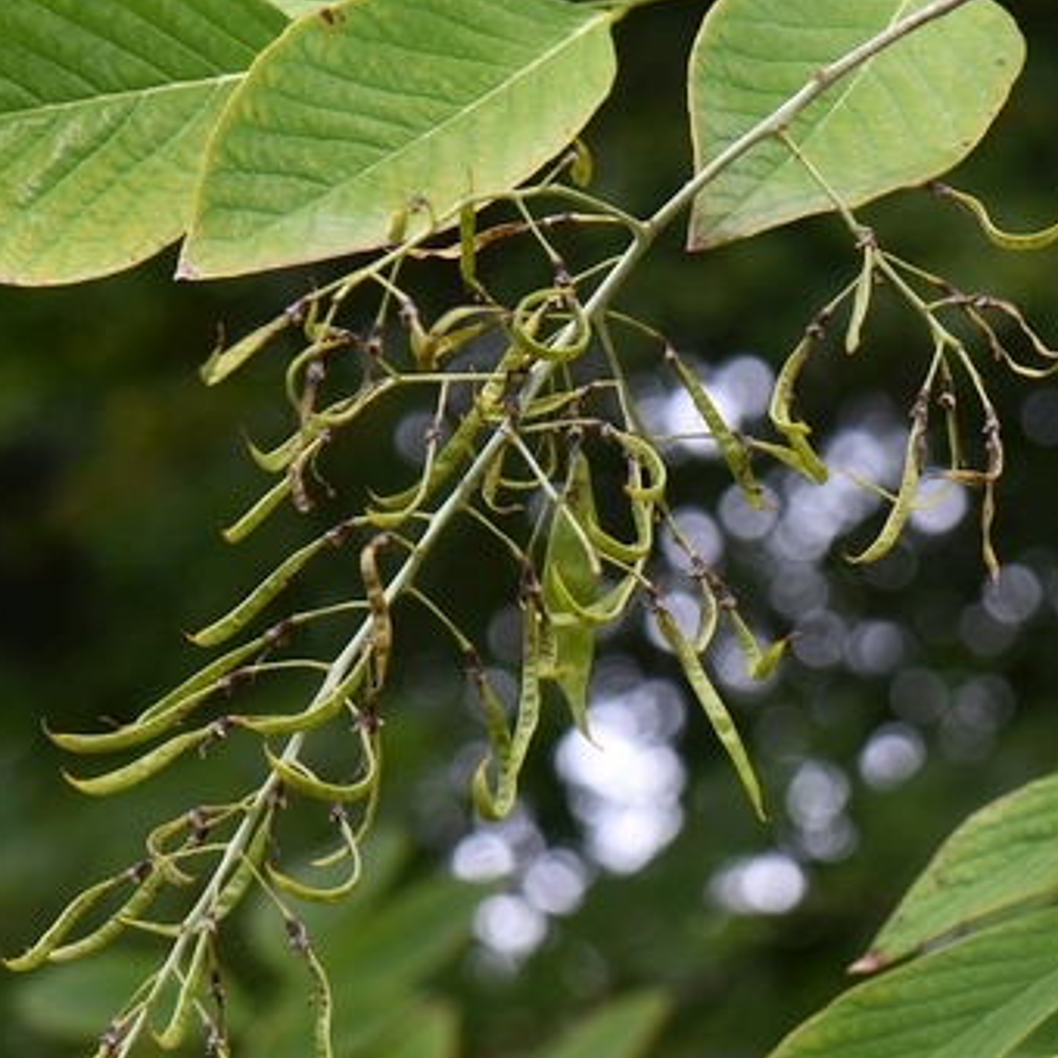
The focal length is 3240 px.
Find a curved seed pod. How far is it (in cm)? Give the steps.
Location: (571, 589)
Endpoints: (577, 449), (577, 726)
Size in the image = 726 − 449 = 277 px
True size ≈ 4.3 cm
Depth = focal length × true size ÷ size in the image = 3240 × 4.3 ÷ 277 = 50.3 cm
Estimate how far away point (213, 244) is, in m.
0.479
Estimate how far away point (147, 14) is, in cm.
52.0
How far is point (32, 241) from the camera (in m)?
0.506
